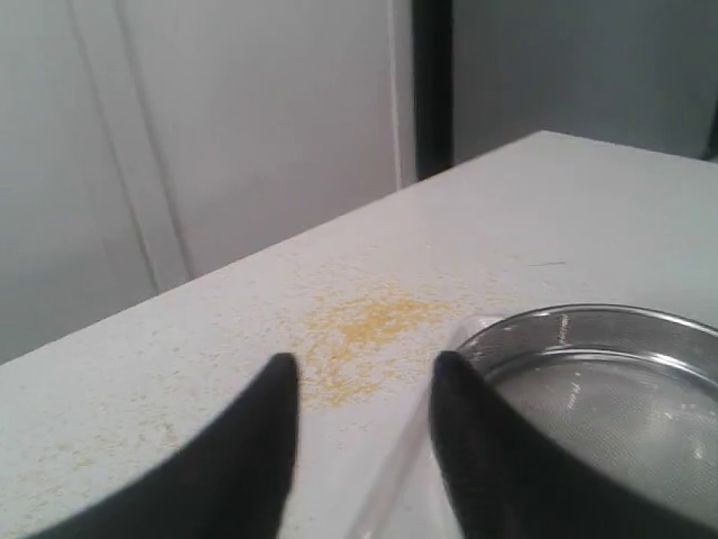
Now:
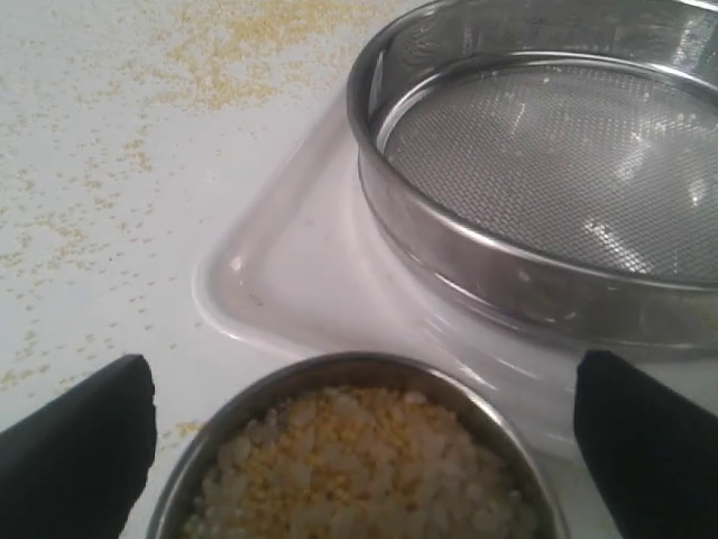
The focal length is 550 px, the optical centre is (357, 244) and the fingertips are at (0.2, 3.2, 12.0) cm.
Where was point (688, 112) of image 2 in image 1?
[688, 401]
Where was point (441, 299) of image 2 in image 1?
out of view
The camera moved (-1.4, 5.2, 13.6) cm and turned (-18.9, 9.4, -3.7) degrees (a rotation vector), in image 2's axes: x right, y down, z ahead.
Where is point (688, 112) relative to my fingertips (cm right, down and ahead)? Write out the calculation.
Same point in image 1: (688, 401)
Lens distortion: small
With the camera's turn undone = (688, 401) rotated by (18.9, -9.4, 3.7) degrees = (561, 226)
Shift in x = 561 − 688 = -127 px
Pixels from centre = 561 − 357 = 204 px
Depth = (focal length × move right − pixels from centre × move ahead) ÷ shift = (550 × (-1.4) − 204 × 13.6) ÷ (-127) = (-770 − 2774.4) ÷ (-127) = -3544.4 ÷ (-127) = 27.9 cm
Right of the camera ≈ 16.5 cm
Down from the camera ≈ -6.6 cm
Offset = (right, down, depth) − fingertips = (16.5, -6.6, 27.9) − (0.2, 3.2, 12.0) = (16.3, -9.8, 15.9) cm
Between the fingers? no
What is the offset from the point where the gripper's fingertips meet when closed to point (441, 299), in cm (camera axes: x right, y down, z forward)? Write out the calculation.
Same point in image 1: out of view, so can't triangulate
Depth by eye ≈ 21.4 cm
Right of the camera = (x − centre x) × depth ÷ focal length = (441 − 357) × 21.4 ÷ 550 = 3.3 cm
Down from the camera = (y − centre y) × depth ÷ focal length = (299 − 244) × 21.4 ÷ 550 = 2.1 cm
Offset = (right, down, depth) − fingertips = (3.3, 2.1, 21.4) − (0.2, 3.2, 12.0) = (3.1, -1.1, 9.4) cm
Between the fingers? no
